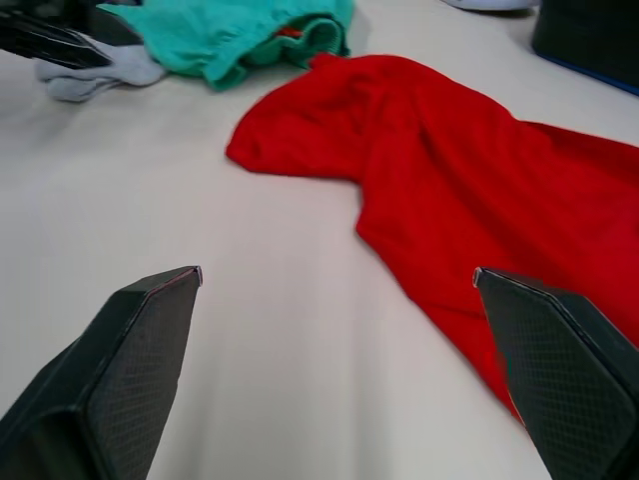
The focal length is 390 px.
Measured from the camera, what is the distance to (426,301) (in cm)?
23.3

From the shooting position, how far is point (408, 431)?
185mm

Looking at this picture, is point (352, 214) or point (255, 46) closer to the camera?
point (352, 214)

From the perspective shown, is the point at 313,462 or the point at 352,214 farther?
the point at 352,214

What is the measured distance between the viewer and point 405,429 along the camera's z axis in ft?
0.609

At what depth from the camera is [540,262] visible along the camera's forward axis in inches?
9.83

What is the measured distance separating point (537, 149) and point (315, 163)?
0.189 meters

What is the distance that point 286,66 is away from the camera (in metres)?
0.465

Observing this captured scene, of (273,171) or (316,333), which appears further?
(273,171)

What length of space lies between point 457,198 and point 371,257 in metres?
0.090

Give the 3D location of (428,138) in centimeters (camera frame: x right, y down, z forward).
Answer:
(9.0, -8.3, 33.2)

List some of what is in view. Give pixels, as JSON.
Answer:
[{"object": "light grey socks", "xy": [101, 73]}]

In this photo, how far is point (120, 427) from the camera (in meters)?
0.061

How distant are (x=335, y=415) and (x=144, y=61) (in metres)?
0.441

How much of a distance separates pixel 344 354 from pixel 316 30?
351mm

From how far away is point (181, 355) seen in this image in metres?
0.089

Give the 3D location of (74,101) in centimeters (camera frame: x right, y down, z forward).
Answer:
(-26.4, -14.5, 41.4)

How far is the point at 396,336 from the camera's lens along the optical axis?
0.221 m
